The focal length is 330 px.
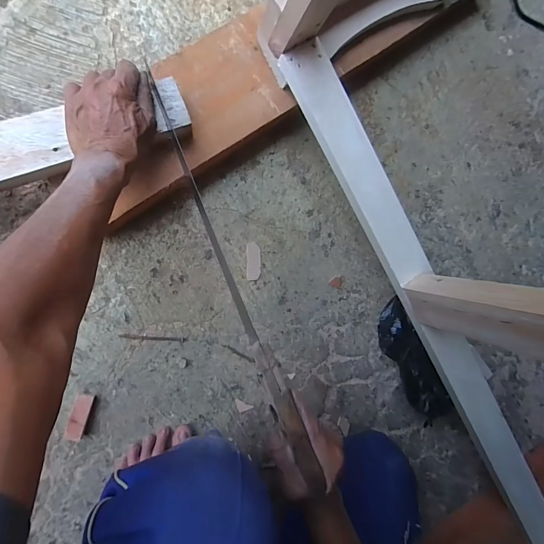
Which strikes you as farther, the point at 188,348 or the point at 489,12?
the point at 489,12

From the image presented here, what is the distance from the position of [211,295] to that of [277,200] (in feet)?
0.65

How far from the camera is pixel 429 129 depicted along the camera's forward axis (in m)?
0.63

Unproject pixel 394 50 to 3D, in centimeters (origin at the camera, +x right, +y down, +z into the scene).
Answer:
(20.7, -37.7, 55.5)

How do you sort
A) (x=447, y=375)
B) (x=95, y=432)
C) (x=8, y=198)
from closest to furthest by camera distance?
1. (x=8, y=198)
2. (x=95, y=432)
3. (x=447, y=375)

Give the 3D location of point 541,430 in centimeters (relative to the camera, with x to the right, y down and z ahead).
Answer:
(58.7, 34.5, 76.2)

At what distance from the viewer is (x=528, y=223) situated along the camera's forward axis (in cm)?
70.6

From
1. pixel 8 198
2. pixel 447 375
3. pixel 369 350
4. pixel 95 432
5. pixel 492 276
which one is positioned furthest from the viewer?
pixel 492 276

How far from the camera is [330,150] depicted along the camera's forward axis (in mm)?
476

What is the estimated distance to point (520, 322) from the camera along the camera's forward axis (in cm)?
35.4

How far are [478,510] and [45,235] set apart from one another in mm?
894

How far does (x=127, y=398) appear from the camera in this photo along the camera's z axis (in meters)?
0.52

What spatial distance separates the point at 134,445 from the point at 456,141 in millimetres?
791

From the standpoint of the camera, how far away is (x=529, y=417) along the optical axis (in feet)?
2.46

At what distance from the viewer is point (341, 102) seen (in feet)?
1.51

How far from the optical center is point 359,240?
0.60m

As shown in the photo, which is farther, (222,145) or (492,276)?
(492,276)

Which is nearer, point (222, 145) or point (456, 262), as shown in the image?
point (222, 145)

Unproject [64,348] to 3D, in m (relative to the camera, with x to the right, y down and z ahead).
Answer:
(-0.162, 0.059, 0.246)

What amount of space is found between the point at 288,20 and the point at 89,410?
0.60 metres

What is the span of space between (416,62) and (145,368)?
72.9cm

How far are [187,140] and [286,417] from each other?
37.9 centimetres

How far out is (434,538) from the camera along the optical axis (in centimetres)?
69.3
